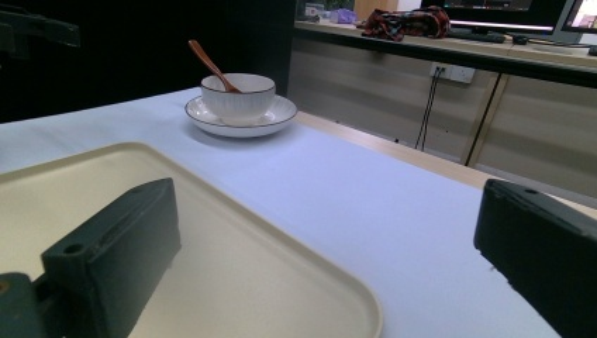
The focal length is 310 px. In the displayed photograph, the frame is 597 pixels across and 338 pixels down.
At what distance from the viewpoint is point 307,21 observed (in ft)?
5.47

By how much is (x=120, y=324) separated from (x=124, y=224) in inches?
0.78

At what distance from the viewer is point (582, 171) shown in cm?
118.7

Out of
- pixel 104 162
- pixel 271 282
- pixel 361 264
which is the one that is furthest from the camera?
pixel 104 162

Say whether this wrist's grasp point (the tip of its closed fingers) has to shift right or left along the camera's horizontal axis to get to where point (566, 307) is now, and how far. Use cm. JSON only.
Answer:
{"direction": "right", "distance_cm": 4.6}

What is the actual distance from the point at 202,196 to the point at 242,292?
5.14 inches

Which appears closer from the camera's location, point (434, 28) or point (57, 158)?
point (57, 158)

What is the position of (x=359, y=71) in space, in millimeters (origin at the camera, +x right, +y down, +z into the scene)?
(317, -501, 1571)

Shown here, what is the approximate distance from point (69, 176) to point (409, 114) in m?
1.43

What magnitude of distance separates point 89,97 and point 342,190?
716 millimetres

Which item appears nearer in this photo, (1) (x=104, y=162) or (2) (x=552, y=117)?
(1) (x=104, y=162)

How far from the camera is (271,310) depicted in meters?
0.22

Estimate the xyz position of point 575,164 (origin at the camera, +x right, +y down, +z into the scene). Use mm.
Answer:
(1087, -18, 1192)

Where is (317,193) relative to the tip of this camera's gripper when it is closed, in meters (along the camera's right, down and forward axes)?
(0.013, 0.022, 0.239)

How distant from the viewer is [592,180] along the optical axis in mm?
1180

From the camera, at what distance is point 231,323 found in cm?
20.5

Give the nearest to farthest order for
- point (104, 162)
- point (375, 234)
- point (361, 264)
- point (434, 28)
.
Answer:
point (361, 264), point (375, 234), point (104, 162), point (434, 28)

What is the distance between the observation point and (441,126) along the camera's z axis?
4.675 feet

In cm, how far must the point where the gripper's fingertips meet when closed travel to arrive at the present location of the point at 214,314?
15.1

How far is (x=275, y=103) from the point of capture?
0.54 m

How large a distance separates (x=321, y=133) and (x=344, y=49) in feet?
4.04

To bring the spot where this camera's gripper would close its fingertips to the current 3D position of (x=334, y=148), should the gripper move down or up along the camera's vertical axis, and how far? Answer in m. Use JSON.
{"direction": "up", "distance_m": 0.036}

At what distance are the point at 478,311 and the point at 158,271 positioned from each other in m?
0.24

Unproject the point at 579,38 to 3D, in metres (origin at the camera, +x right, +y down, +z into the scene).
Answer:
(1.193, -0.551, 1.293)

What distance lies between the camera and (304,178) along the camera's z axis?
1.247 ft

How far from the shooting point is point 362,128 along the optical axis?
167.8 cm
